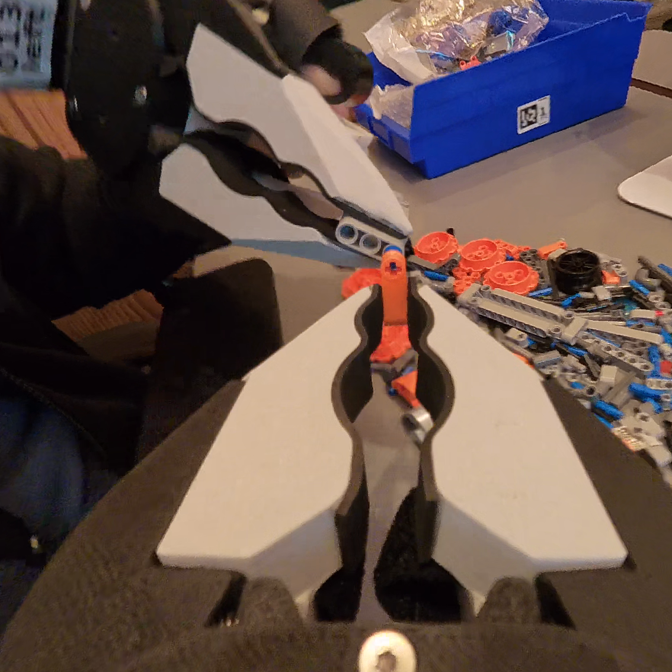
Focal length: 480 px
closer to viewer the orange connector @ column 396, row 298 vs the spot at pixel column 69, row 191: orange connector @ column 396, row 298
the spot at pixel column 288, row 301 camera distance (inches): 17
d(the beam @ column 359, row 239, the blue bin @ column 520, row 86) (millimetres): 441
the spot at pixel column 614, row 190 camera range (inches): 16
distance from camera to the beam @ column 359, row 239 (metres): 0.15
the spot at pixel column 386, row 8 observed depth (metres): 1.38
